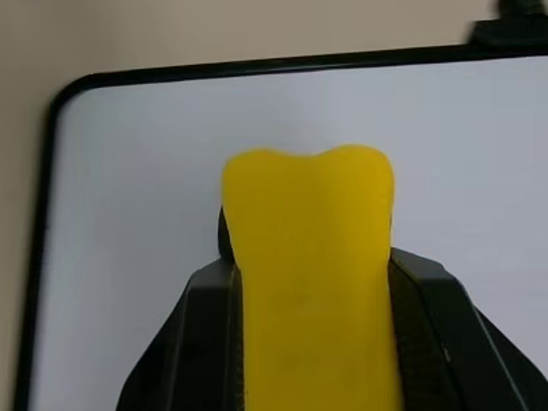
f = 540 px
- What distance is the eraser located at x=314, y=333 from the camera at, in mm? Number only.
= 84
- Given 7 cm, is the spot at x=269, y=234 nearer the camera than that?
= No
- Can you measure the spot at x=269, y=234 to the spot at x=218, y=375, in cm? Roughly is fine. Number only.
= 3
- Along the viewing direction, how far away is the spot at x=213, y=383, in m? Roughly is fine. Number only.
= 0.06
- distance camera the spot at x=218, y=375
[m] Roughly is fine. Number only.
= 0.06
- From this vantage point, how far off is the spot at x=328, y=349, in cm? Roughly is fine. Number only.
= 8
